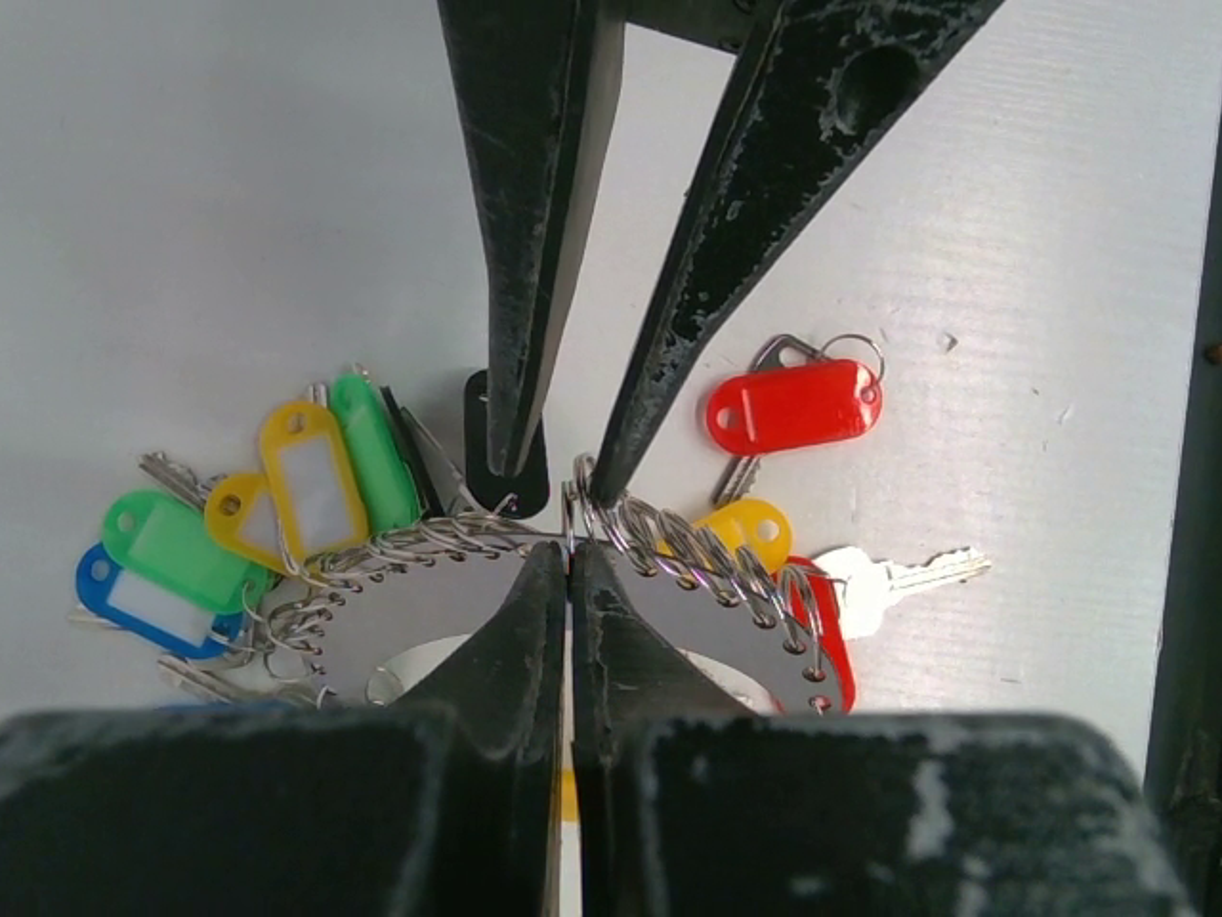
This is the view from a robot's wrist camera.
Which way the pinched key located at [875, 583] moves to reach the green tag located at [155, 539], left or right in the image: left.
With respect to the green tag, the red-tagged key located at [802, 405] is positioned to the right in the frame.
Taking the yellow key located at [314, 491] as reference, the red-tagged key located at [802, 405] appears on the right side in the photo.
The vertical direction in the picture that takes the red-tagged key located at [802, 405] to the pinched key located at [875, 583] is down.
